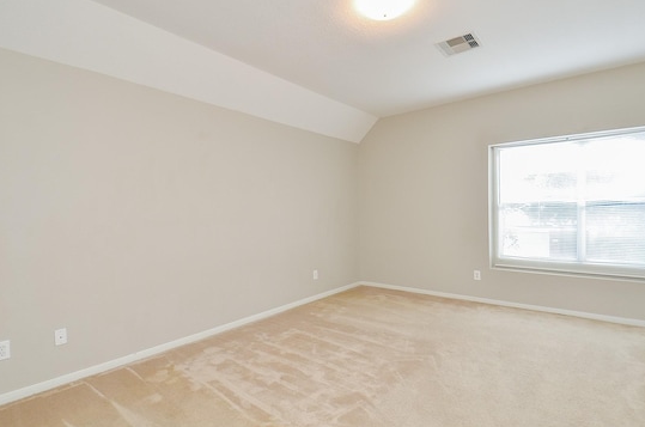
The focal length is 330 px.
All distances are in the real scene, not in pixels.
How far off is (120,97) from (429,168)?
3.74m

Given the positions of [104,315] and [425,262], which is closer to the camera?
[104,315]

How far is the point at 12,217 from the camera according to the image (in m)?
2.41

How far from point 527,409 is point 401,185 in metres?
3.53

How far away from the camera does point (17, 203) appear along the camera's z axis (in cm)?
244

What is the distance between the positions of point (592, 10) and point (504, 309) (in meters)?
3.15

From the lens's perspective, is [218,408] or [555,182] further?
[555,182]

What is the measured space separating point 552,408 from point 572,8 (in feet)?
9.08

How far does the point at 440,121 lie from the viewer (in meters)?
4.60

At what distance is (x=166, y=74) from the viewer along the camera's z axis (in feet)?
10.1

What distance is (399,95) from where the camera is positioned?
4159mm

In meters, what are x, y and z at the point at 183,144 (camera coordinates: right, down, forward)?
(-1.33, -0.67, 3.33)

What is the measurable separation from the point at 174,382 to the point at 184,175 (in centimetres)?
184

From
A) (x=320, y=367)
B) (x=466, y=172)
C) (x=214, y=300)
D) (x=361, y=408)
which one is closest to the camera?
(x=361, y=408)

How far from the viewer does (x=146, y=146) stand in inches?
121

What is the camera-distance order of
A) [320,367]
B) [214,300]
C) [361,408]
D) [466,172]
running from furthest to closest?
1. [466,172]
2. [214,300]
3. [320,367]
4. [361,408]

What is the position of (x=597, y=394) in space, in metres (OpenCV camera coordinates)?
(1.85, 1.21, 2.03)

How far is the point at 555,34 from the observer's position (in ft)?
8.70

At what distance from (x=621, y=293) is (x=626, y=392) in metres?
1.75

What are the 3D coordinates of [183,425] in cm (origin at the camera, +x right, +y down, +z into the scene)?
(-81, 125, 197)

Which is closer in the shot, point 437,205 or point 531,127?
point 531,127

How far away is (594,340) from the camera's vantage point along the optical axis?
2874 millimetres

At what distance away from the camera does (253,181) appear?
3.94m
